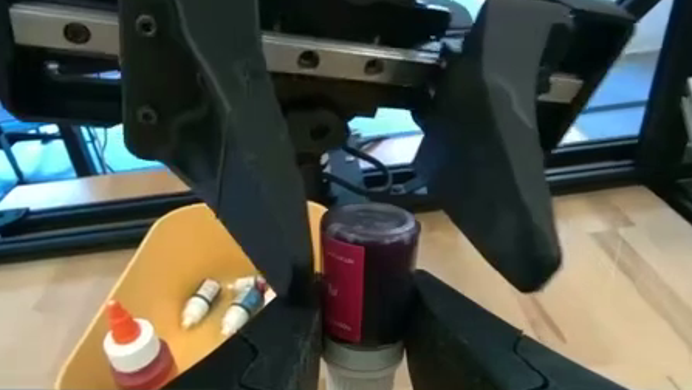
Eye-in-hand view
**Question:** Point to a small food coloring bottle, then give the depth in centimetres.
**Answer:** <366, 268>, 8.5 cm

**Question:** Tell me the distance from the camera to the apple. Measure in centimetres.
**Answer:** I don't see an apple.

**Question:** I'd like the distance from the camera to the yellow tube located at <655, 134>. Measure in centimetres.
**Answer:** I don't see the yellow tube anywhere in the frame.

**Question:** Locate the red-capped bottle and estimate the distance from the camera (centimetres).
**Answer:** <135, 350>, 26.0 cm

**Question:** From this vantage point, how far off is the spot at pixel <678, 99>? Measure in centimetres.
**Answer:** Estimated at 47.4 cm.

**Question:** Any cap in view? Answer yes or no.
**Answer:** Yes

